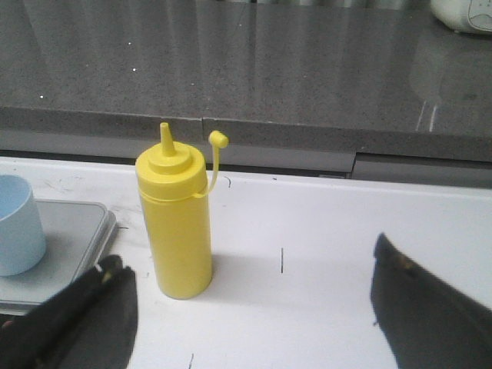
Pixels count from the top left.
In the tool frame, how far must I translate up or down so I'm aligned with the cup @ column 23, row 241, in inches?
Down: 4.5 in
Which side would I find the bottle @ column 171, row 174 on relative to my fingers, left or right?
Left
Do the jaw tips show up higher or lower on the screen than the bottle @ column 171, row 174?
Lower
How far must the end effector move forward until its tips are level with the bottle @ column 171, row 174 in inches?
Around 7.7 in
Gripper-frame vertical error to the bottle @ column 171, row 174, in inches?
Down: 1.5 in
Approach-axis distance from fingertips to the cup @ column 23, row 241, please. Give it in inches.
Around 8.5 in
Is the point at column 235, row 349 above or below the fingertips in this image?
Below
